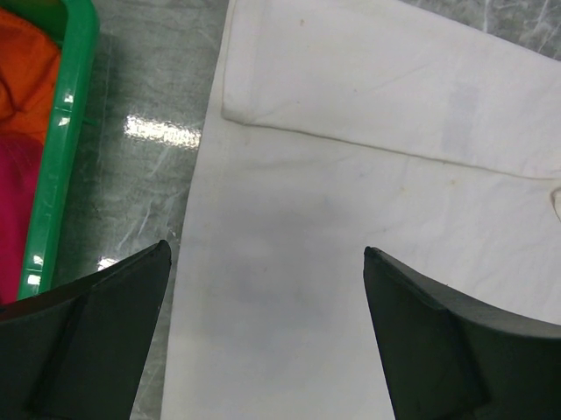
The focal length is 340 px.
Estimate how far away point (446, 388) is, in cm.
7.5
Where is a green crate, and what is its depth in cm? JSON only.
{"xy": [68, 21], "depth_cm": 16.4}
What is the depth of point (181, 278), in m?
0.25
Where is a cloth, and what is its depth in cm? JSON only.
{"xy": [30, 61], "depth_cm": 19.6}
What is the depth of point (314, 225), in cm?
27.1
